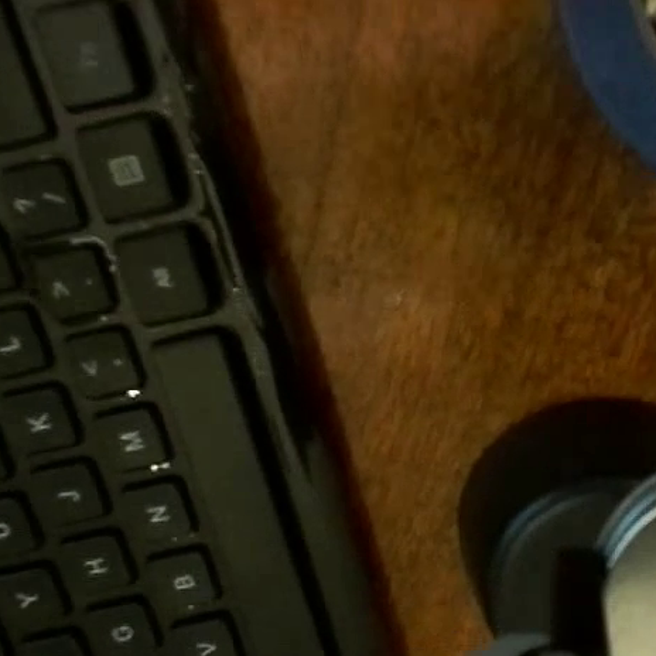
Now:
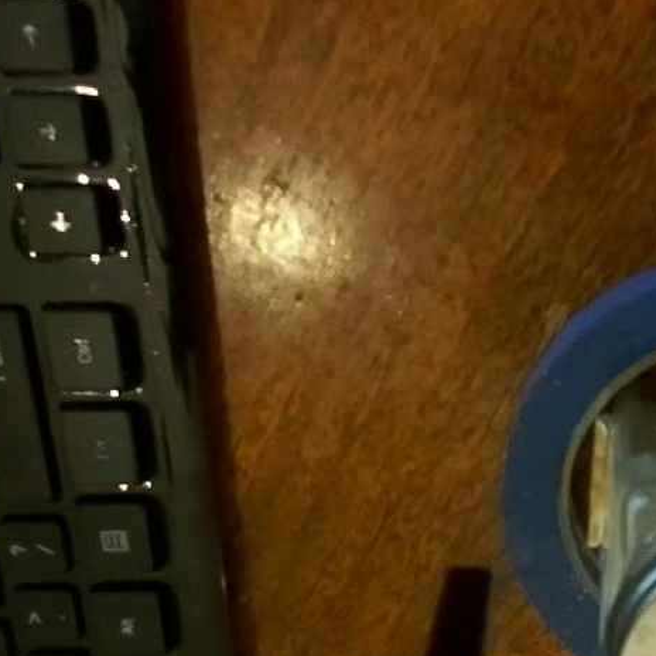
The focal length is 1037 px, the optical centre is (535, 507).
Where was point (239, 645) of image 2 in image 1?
[292, 307]
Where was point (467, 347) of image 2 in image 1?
out of view
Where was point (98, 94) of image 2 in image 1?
out of view
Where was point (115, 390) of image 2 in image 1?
out of view
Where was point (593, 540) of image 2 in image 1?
out of view
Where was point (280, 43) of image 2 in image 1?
out of view
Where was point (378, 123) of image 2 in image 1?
out of view
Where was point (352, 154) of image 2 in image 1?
out of view
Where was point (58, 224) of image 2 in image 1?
out of view
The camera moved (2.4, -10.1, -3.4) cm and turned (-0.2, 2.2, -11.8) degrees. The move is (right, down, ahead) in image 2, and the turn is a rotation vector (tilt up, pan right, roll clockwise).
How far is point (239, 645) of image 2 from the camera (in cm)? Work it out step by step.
In image 1: (292, 307)
Lens distortion: small
Without the rotation = (292, 307) rotated by (0.2, -2.2, 11.8) degrees = (297, 251)
Shift in y = 251 - 645 = -394 px
Pixels from centre = 251 - 507 = -256 px
Depth = (focal length × move down - pixels from centre × move ahead) / shift = (1037 × (-10.1) - (-256) × (-3.4)) / (-394) = (-10473.7 - 870.4) / (-394) = -11344.1 / (-394) = 28.8 cm
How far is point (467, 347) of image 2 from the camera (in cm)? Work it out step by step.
In image 1: out of view, so can't triangulate
Depth ≈ 25.3 cm
